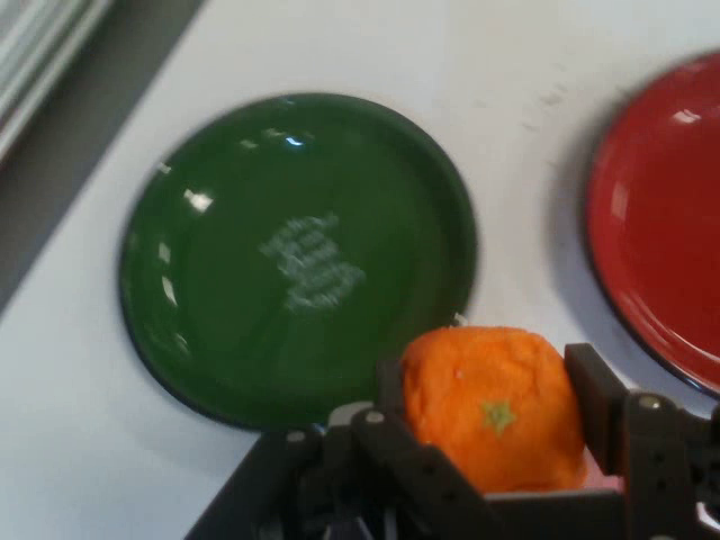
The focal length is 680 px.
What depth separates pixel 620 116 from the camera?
1.446ft

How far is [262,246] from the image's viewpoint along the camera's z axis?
44.5 cm

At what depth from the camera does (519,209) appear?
44.9 centimetres

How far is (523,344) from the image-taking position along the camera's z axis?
172mm

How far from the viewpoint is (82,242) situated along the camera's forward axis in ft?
1.496

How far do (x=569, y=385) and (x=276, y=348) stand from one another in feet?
0.921

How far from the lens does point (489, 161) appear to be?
0.460 m

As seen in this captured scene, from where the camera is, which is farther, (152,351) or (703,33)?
(703,33)

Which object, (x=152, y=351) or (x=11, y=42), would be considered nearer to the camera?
(x=152, y=351)

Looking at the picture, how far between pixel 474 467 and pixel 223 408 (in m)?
0.279

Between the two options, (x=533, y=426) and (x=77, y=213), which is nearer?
(x=533, y=426)

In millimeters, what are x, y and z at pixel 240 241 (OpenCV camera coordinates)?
(-79, -18, 447)

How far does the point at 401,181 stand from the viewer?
45.0cm

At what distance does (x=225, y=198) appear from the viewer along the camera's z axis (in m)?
0.455

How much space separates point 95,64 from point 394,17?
25.2 centimetres

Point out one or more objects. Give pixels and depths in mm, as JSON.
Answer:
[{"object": "green plate", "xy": [226, 293], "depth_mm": 437}, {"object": "red plate", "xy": [664, 225], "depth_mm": 435}]

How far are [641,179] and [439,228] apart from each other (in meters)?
0.135

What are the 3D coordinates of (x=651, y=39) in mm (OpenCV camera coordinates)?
(203, -160, 480)
